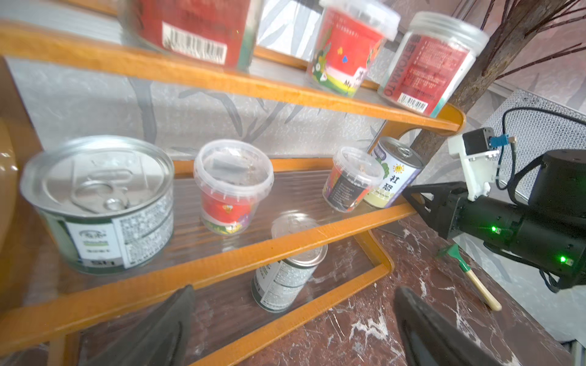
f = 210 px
Distance from the fingertips to the silver tin at (96, 186): 134 mm.
